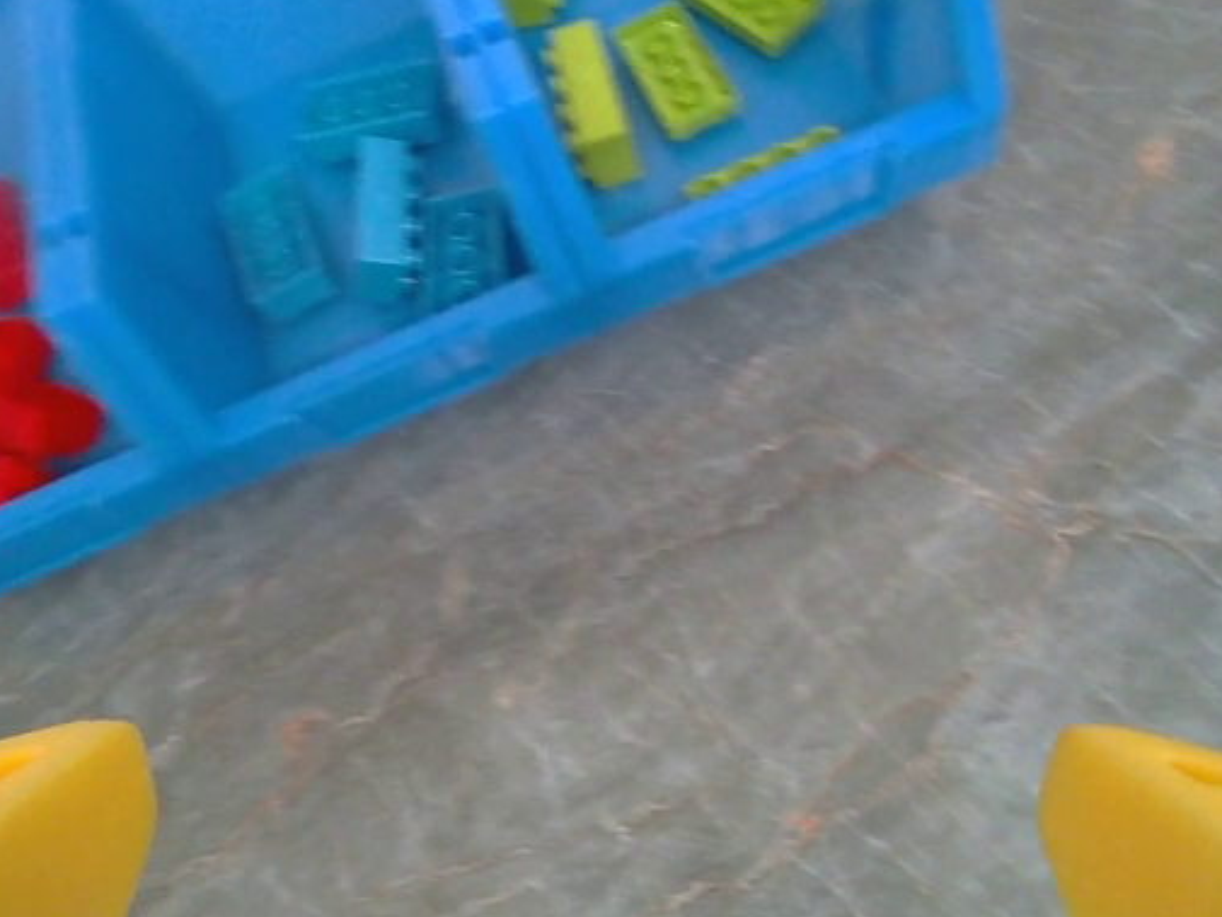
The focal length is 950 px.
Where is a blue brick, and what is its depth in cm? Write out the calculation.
Position in the image: (364, 221)
Edge pixels: (387, 139), (387, 303)
Apparent span = 303 - 139 = 164 px
Actual span ≈ 7.1 cm
Depth = focal length × actual span / apparent span = 950 × 7.1 / 164 = 41.1 cm
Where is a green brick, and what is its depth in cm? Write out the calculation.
Position in the image: (654, 52)
Edge pixels: (642, 91), (708, 51)
Apparent span = √((708 - 642)² + (91 - 51)²) = 77 px
Actual span ≈ 3.3 cm
Depth = focal length × actual span / apparent span = 950 × 3.3 / 77 = 40.7 cm
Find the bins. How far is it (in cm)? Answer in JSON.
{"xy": [424, 354], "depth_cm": 33.2}
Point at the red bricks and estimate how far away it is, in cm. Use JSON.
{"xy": [13, 402], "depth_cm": 39.9}
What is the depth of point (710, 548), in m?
0.336
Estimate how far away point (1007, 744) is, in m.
0.289
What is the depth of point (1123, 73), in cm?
36.8
